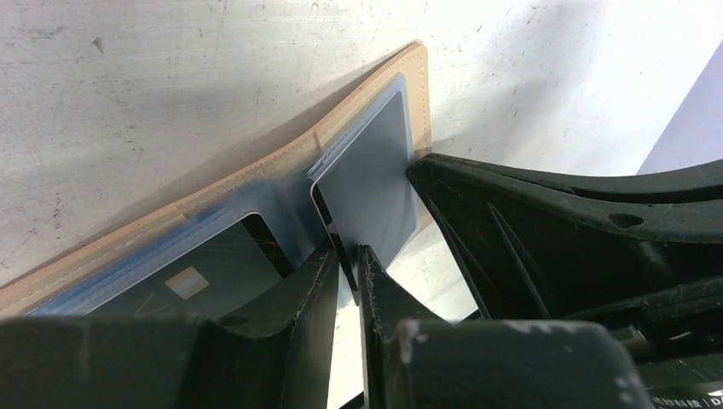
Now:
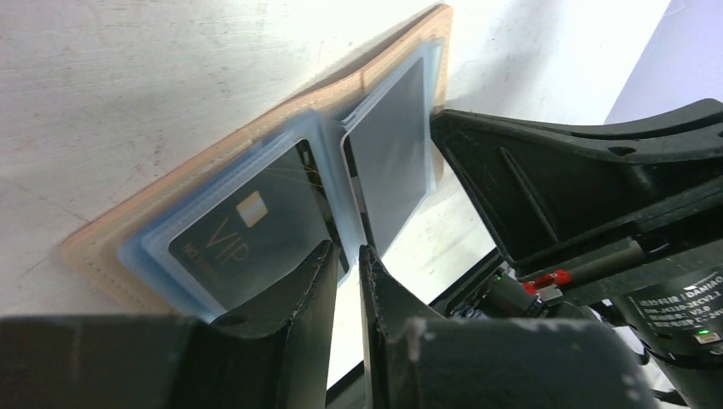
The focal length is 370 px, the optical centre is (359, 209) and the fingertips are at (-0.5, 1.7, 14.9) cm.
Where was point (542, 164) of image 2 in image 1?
[534, 225]
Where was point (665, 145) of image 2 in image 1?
[682, 217]
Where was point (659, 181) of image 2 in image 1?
[675, 261]
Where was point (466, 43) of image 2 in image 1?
[457, 80]
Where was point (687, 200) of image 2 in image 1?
[708, 291]
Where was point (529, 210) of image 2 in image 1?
[517, 274]
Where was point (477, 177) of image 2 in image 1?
[462, 232]
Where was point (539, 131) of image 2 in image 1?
[531, 187]
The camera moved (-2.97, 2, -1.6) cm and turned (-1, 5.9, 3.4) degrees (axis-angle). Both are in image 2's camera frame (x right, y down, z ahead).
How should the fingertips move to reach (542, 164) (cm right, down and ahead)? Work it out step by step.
Match in image 1: (534, 225)
Lens distortion: small
Without the rotation = (534, 225) rotated by (1, -5.9, -3.4) degrees = (490, 209)
Disparity in x = 490 - 542 = -52 px
Pixels from centre = 490 - 359 = 131 px
Depth = (focal length × move right - pixels from centre × move ahead) / disparity = (370 × (-2.97) - 131 × (-1.6)) / (-52) = (-1098.9 - (-209.6)) / (-52) = -889.3 / (-52) = 17.1 cm
Right of the camera = (x - centre x) × depth / focal length = (542 - 359) × 17.1 / 370 = 8.5 cm
Down from the camera = (y - centre y) × depth / focal length = (164 - 209) × 17.1 / 370 = -2.1 cm
Offset = (right, down, depth) - fingertips = (8.5, -2.1, 17.1) - (-0.5, 1.7, 14.9) = (9.0, -3.8, 2.2) cm
Between the fingers? no
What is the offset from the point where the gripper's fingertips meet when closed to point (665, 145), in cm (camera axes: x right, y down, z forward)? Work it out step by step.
Match in image 1: (682, 217)
Lens distortion: small
Without the rotation = (682, 217) rotated by (1, -5.9, -3.4) degrees = (620, 194)
Disparity in y = 194 - 145 = 49 px
Pixels from centre = 194 - 209 = -15 px
Depth = (focal length × move down - pixels from centre × move ahead) / disparity = (370 × 2 - (-15) × (-1.6)) / 49 = (740 - 24) / 49 = 716 / 49 = 14.6 cm
Right of the camera ≈ 12.3 cm
Down from the camera ≈ -2.6 cm
Offset = (right, down, depth) - fingertips = (12.3, -2.6, 14.6) - (-0.5, 1.7, 14.9) = (12.8, -4.3, -0.3) cm
Between the fingers? no
